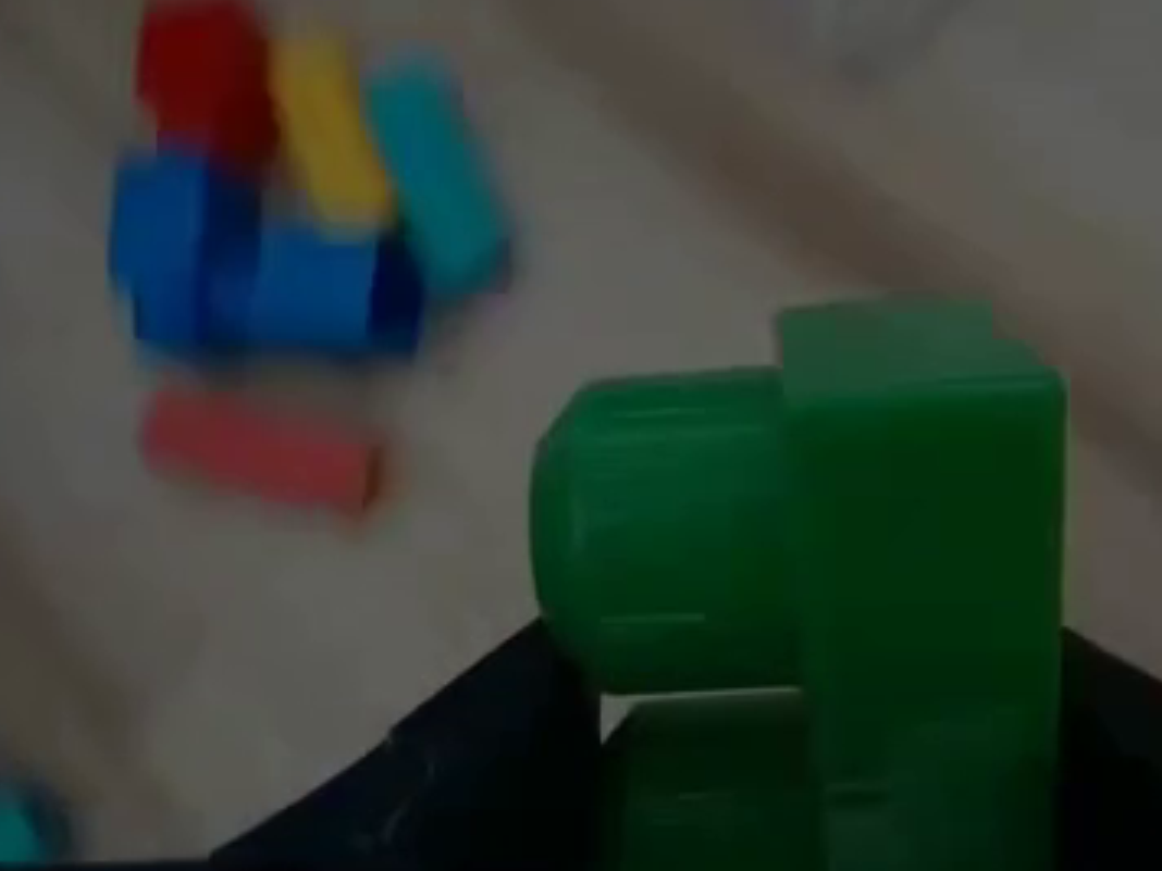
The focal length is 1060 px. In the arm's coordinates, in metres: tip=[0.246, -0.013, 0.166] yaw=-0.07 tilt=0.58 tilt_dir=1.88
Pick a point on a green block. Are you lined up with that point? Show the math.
Green block: pixel (892, 654)
Where the gripper would land: (790, 641)
Error right in the image ≈ 0.012 m
Error up in the image ≈ -0.001 m
Image right, in the arm's axes = (cos(yaw), sin(yaw)) = (cos(-0.07), sin(-0.07)) = (0.998, -0.070)
Image up, in the arm's axes = (-sin(yaw), cos(yaw)) = (0.070, 0.998)
Move = error right × image right + error up × image up = 0.012 × (0.998, -0.070) + (-0.001) × (0.070, 0.998) = (0.012, -0.002) m
Goal = tip + move = (0.246, -0.013) + (0.012, -0.002) = (0.258, -0.015) m
Length of the move = √(0.012² + (-0.002)²) = 0.012 m
Lined up (within 0.02 m)? 0.012 < 0.02, so yes
